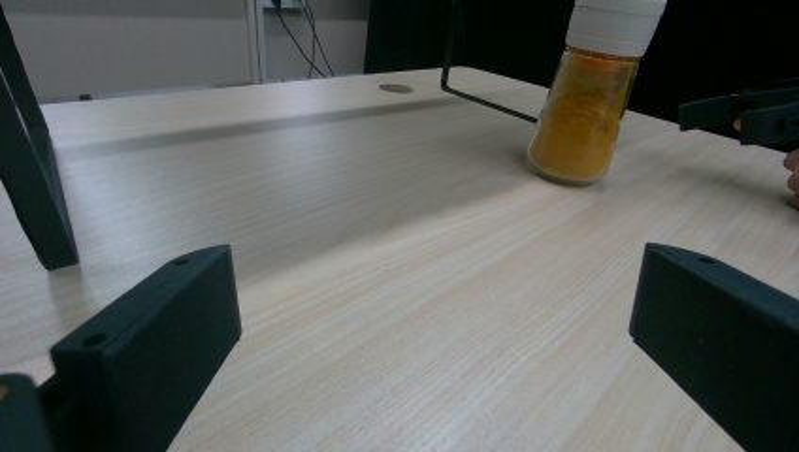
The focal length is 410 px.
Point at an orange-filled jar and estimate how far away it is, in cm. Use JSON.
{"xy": [615, 23], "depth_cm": 34.1}
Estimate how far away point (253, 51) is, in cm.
157.7
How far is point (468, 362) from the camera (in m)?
0.211
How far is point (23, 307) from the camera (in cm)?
21.1
